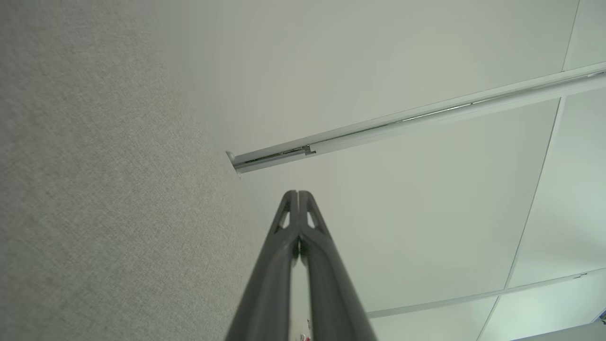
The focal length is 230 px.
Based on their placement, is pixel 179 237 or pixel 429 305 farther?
pixel 429 305

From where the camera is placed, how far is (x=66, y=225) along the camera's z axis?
13.5cm

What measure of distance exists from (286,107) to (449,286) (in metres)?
1.211

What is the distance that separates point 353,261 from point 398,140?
0.582 metres

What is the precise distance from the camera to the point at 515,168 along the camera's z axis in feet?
2.637

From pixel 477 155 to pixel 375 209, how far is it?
39.0 centimetres

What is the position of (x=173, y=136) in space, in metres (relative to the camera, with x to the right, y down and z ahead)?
(-0.151, -0.050, 0.263)

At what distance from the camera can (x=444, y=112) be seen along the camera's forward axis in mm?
691

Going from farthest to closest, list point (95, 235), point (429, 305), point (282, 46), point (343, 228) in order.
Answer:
point (429, 305)
point (343, 228)
point (282, 46)
point (95, 235)

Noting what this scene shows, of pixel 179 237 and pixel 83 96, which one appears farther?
pixel 179 237

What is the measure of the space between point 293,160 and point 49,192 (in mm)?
650

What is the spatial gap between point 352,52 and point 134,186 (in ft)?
2.004

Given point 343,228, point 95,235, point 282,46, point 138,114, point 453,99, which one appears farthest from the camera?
point 343,228

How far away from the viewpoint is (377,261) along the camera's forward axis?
1.041 m

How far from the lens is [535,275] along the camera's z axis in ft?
3.756

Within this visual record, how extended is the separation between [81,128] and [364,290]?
48.53 inches

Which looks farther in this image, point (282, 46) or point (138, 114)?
point (282, 46)

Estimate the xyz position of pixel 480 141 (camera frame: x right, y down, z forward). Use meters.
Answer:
(0.579, -0.126, 0.745)

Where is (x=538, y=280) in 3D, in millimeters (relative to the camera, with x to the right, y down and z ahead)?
(1260, 545, 1173)

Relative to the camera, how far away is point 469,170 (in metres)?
0.803

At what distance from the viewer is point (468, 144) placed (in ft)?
2.460

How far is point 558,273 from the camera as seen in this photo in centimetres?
115.0

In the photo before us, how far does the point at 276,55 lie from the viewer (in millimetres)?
611
